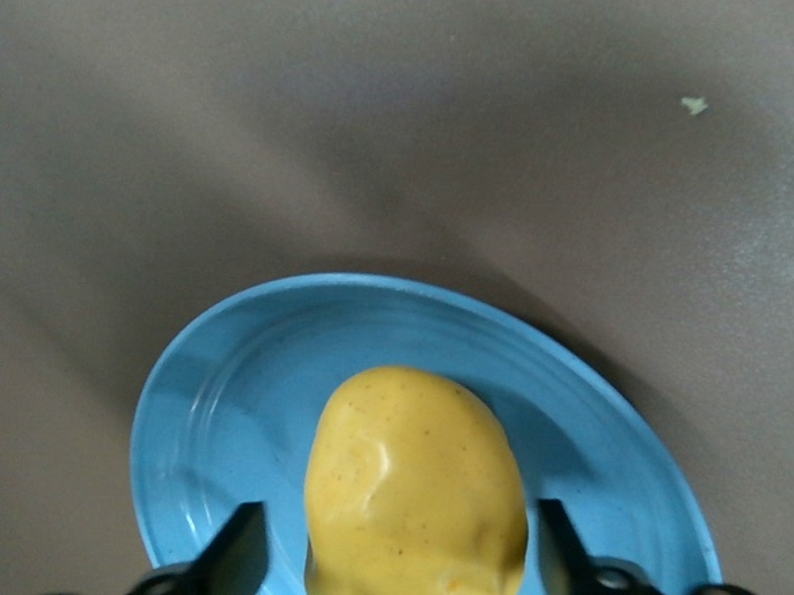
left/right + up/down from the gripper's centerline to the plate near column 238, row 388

Left 5.7 cm, then up 3.6 cm.

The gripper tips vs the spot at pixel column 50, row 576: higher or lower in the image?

Higher.

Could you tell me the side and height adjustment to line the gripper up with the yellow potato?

Right 0.5 cm, then up 2.5 cm.

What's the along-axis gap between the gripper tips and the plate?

2.2 cm.

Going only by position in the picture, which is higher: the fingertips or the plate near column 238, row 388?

The plate near column 238, row 388.

